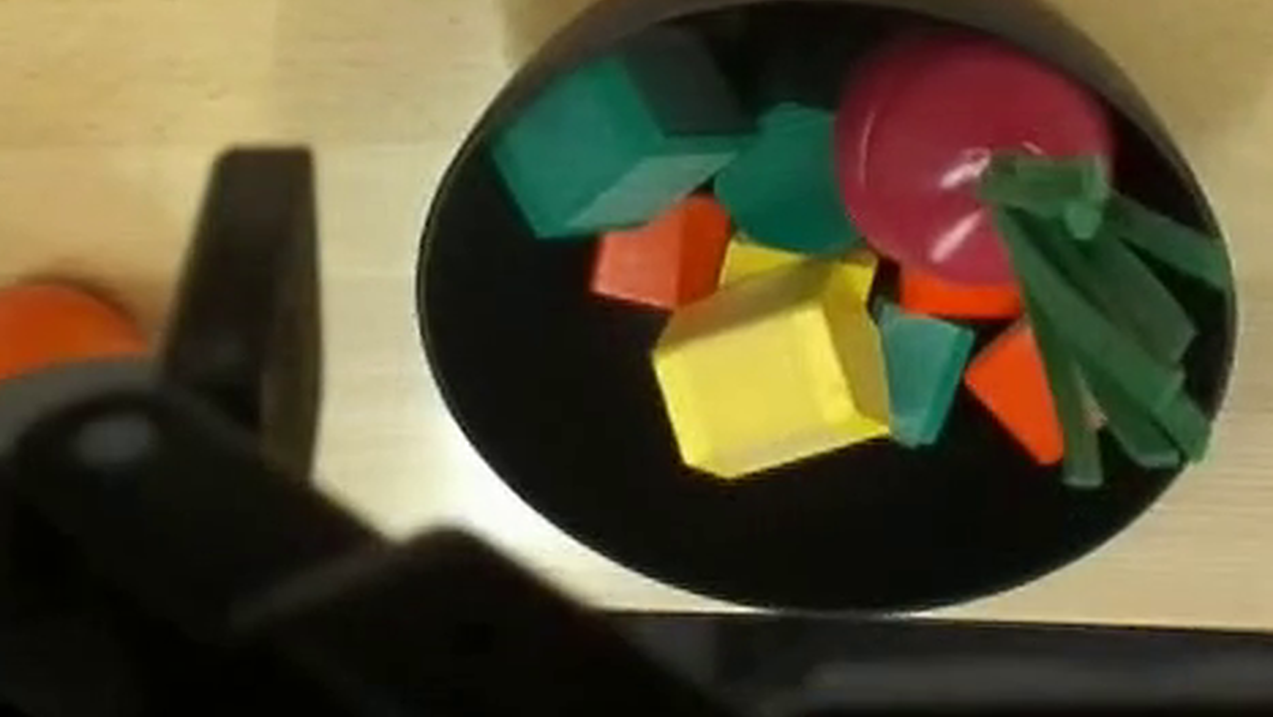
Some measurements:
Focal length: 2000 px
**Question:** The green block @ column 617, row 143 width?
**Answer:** 5.1cm

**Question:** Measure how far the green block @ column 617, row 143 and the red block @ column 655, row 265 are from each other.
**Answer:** 6.1cm

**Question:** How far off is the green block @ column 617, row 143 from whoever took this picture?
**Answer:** 39.8cm

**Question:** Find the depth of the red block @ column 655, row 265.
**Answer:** 45.1cm

